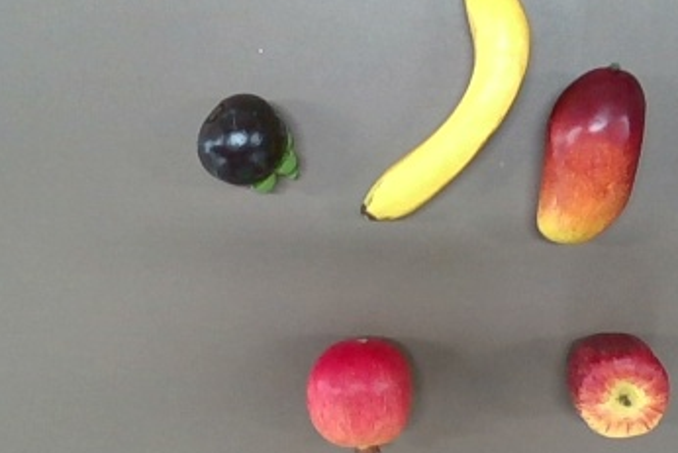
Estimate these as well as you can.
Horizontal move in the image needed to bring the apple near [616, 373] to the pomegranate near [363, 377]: left.
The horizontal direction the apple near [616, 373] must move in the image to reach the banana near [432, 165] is left.
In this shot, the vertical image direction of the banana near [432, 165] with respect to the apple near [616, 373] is up.
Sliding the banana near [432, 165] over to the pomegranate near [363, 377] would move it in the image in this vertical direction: down.
